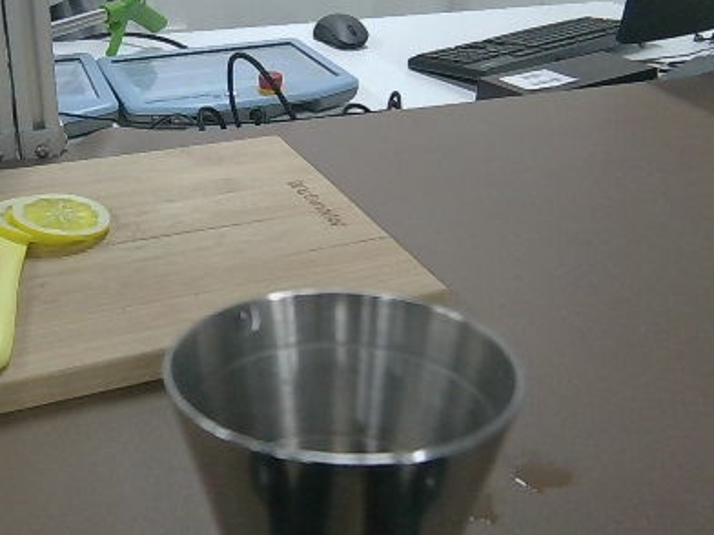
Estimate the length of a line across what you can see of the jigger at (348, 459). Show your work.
Physical span ≈ 3.8 cm
Opposite edges: (193, 459), (492, 459)
Apparent span = 492 - 193 = 299 px
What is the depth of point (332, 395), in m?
0.135
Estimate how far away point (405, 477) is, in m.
0.098
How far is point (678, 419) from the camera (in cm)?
38.7
